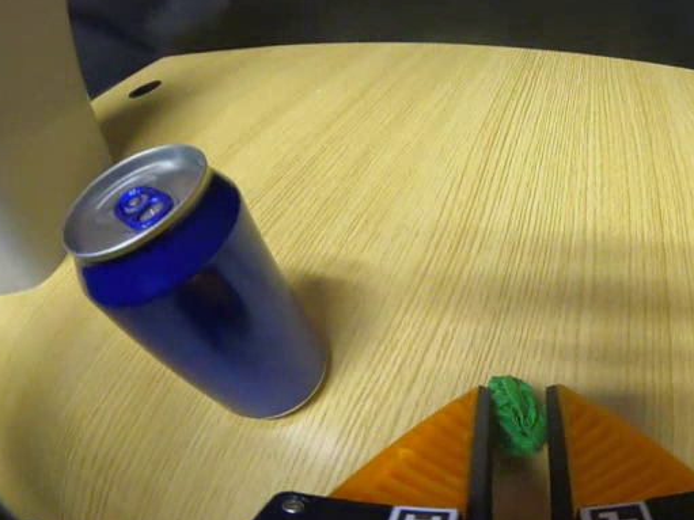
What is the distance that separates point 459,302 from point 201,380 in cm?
12.2

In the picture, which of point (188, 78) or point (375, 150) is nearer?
point (375, 150)

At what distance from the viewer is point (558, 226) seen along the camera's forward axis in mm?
212

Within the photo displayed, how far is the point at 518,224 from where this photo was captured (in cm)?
22.1

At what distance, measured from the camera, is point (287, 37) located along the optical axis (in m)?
0.505

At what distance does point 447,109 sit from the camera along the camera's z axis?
0.319 metres

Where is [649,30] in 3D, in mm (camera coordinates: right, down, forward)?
(278, -258, 287)

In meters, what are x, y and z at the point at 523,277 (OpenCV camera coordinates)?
(0.084, 0.011, 0.196)

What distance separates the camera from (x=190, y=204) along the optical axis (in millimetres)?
113

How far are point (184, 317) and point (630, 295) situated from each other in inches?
7.33

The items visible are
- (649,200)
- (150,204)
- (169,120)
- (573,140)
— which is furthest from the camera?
(169,120)

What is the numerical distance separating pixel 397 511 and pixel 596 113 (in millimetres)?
333

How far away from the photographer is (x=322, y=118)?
34.7cm

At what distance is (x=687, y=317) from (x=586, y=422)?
0.104 m

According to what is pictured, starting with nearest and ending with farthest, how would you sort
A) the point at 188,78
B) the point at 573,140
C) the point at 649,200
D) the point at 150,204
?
the point at 150,204 → the point at 649,200 → the point at 573,140 → the point at 188,78

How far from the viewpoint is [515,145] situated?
0.269 m

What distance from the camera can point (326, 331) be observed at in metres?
0.205

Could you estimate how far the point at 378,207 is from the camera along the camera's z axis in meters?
0.256

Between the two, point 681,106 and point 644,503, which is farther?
point 681,106

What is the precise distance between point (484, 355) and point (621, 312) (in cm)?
6.8

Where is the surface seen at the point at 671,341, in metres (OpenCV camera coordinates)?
(0.138, 0.047, 0.148)

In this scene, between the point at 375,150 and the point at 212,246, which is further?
the point at 375,150

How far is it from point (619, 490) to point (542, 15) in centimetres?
45.1
